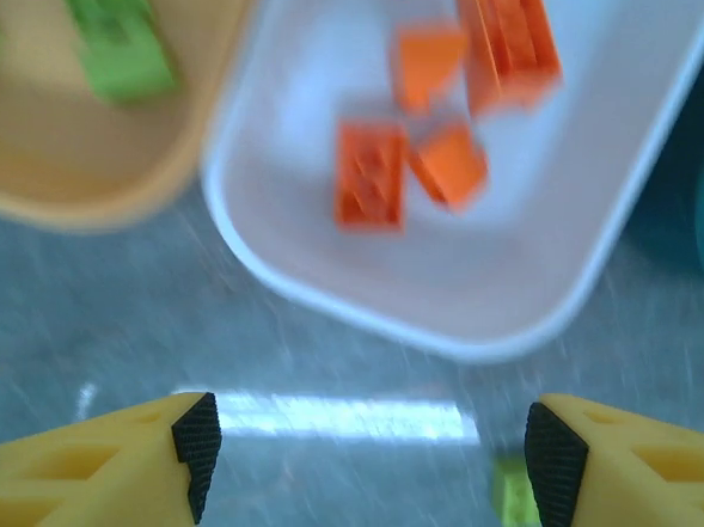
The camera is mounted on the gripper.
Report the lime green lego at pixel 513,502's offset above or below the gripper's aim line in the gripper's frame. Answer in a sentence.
The up/down move of the end effector in its own frame that lines it up with the lime green lego at pixel 513,502 is 17.4 centimeters down.
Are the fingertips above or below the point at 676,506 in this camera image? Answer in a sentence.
The fingertips appear above the point at 676,506 in the camera image.
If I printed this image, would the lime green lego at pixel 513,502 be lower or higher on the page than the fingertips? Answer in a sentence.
In the image, the lime green lego at pixel 513,502 appears lower than the fingertips.
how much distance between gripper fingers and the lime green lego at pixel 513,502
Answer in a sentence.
The lime green lego at pixel 513,502 is located 21.8 centimeters from the end effector's fingertips.
